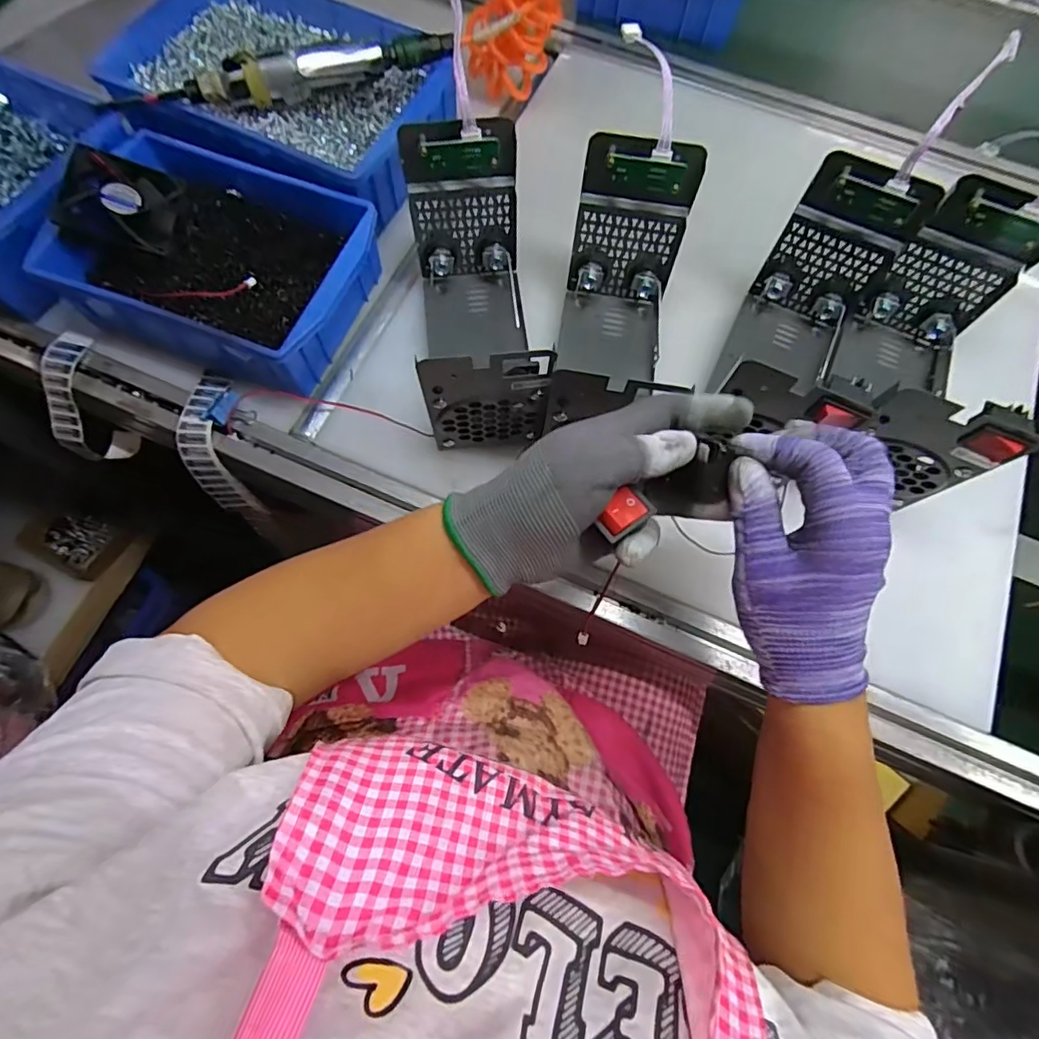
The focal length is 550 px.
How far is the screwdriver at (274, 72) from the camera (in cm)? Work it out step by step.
Opposite edges: (112, 100), (444, 58)
True span parallel to the image plane ≈ 31.5 cm
Span in pixels = √((444 - 112)² + (100 - 58)²) = 335 px
Depth = focal length · true span / span in pixels = 550 · 31.5 / 335 = 51.7 cm
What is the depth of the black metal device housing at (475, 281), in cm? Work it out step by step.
Opposite edges: (457, 120), (484, 447)
True span parallel to the image plane ≈ 27.4 cm
Span in pixels = √((484 - 457)² + (447 - 120)²) = 328 px
Depth = focal length · true span / span in pixels = 550 · 27.4 / 328 = 45.9 cm
